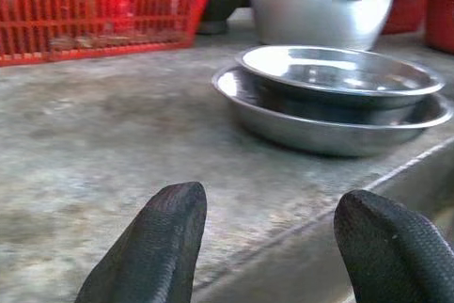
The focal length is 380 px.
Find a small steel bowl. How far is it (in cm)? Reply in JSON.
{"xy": [349, 78], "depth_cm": 33.2}
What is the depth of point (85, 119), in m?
0.28
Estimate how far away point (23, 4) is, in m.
0.36
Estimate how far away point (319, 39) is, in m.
0.52
